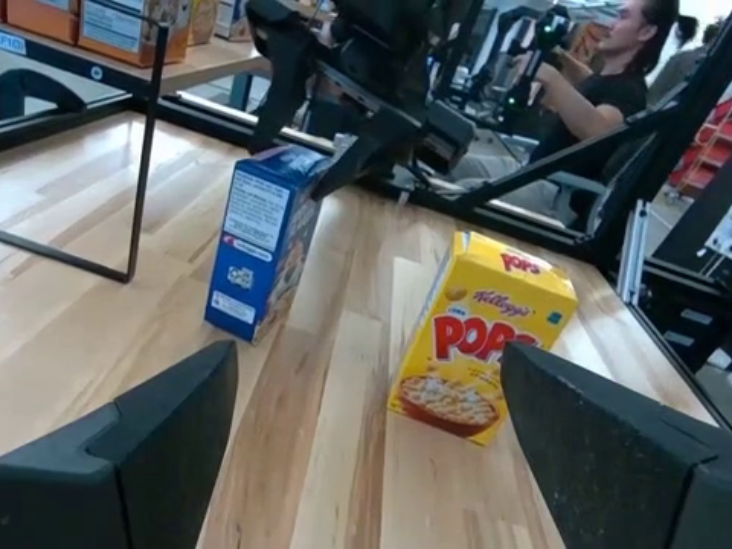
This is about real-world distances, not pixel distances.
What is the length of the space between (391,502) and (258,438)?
0.08 m

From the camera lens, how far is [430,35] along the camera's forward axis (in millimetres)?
337

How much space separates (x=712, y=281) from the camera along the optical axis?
810mm

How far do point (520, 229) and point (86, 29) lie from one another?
0.63 m

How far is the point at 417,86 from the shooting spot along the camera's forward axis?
35.3 centimetres

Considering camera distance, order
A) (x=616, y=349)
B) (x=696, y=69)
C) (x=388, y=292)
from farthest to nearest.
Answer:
(x=696, y=69), (x=616, y=349), (x=388, y=292)

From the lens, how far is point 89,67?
0.943 feet

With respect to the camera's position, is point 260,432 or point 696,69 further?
point 696,69

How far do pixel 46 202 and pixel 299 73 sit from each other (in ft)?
0.84

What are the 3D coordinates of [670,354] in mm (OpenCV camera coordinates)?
(340, 90, 575)

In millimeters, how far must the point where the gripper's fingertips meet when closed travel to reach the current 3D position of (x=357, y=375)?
252

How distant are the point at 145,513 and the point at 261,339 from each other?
0.968ft

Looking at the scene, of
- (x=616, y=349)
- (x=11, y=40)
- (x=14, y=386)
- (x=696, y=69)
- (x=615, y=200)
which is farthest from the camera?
(x=615, y=200)

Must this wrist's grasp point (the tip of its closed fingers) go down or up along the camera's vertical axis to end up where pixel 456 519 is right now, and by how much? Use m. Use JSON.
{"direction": "down", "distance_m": 0.117}

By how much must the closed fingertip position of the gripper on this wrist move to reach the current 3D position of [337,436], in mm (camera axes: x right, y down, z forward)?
(-20, 79, 190)

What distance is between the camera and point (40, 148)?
19.56 inches

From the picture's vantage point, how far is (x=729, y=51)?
2.076 feet

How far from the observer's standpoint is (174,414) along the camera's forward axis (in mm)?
71

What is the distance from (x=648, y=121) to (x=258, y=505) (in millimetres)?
691

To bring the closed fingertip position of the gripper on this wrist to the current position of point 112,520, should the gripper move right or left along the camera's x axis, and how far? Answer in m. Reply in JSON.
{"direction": "left", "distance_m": 0.032}

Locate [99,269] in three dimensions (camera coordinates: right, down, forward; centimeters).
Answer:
(-20.0, -0.4, 35.6)

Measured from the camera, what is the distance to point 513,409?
10.3cm

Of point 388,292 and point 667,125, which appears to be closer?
point 388,292

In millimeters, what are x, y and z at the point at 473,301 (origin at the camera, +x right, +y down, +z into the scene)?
(62, 16, 293)

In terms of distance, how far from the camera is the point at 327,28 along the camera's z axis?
33.7cm

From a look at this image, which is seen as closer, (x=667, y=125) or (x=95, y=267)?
(x=95, y=267)

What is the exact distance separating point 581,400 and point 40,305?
33.4 cm
